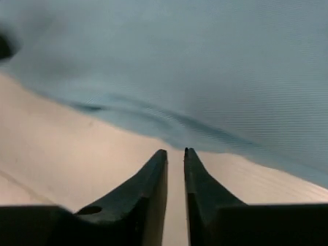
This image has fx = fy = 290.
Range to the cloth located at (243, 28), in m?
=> 0.202 m
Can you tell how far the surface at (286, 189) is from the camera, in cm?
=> 22.0 cm
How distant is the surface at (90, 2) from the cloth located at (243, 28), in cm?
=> 13.3 cm
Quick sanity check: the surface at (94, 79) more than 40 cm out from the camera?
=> No
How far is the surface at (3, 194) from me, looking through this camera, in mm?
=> 385 mm
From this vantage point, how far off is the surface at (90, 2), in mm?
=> 248 mm
